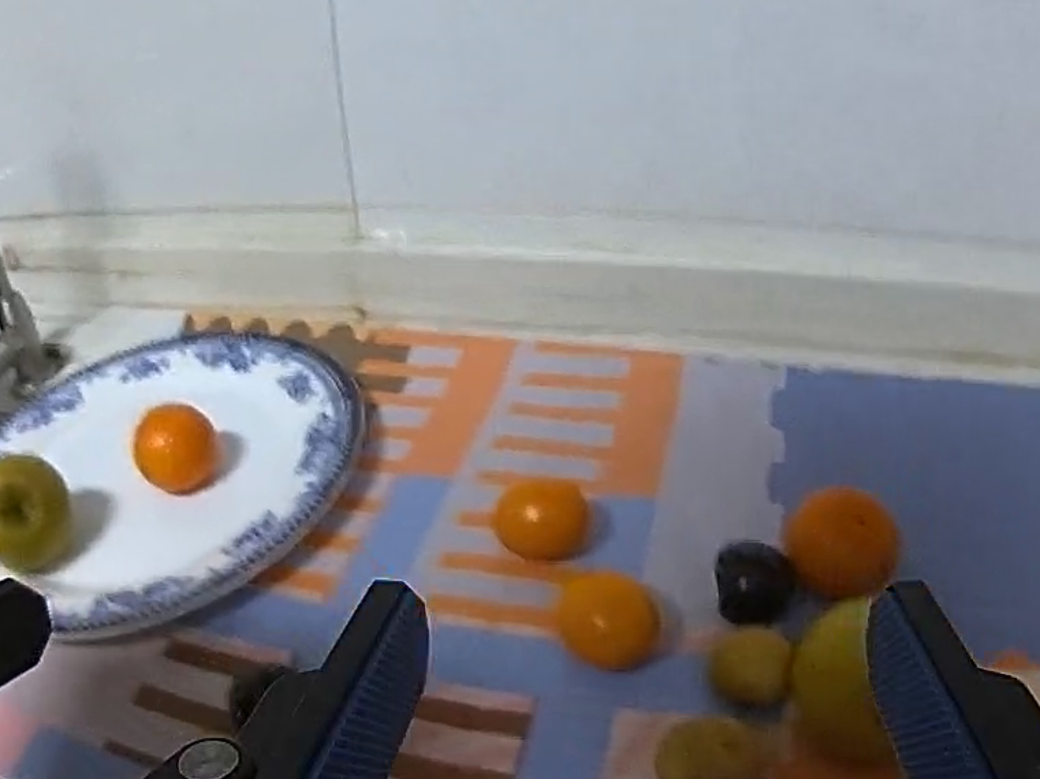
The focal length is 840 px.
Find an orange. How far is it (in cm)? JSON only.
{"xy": [842, 539], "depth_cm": 27.7}
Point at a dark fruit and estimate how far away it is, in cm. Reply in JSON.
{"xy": [752, 570], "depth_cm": 27.3}
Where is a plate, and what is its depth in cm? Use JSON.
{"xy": [152, 558], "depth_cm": 29.3}
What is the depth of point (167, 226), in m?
0.473
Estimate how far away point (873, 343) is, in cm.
43.3
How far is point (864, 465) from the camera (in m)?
0.354
